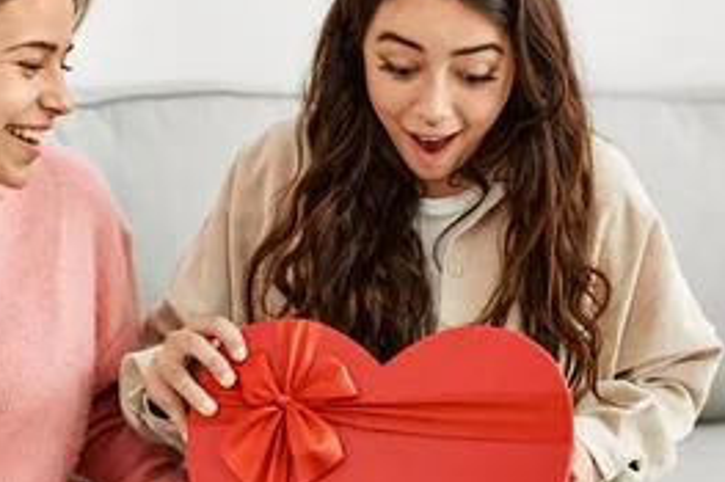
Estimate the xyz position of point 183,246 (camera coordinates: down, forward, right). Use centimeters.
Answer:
(1, 169, -19)

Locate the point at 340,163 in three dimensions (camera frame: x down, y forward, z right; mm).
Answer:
(-68, 1430, -19)

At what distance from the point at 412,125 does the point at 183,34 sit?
0.69m

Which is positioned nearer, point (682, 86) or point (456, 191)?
point (456, 191)

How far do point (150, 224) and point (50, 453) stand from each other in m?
0.41

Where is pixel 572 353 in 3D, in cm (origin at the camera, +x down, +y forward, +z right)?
(10, 142, 18)

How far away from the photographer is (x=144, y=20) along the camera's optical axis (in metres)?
1.94

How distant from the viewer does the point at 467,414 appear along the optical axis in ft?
4.07

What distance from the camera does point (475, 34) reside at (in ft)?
4.31

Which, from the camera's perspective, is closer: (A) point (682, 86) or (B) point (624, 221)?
(B) point (624, 221)

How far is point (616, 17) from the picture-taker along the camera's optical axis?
214 cm

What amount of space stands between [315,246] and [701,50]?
3.15 feet

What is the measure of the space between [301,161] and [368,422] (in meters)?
0.31

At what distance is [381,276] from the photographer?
1.43 m

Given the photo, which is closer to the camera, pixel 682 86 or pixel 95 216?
pixel 95 216

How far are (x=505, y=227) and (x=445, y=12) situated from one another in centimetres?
21

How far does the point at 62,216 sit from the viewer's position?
4.45ft

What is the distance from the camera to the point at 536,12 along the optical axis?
1342 millimetres

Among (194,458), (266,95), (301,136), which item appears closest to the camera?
(194,458)

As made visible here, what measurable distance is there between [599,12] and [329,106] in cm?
79

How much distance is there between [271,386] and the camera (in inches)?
49.7

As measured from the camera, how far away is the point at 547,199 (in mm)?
1394

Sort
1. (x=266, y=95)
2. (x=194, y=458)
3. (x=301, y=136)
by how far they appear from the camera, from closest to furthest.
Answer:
(x=194, y=458) < (x=301, y=136) < (x=266, y=95)
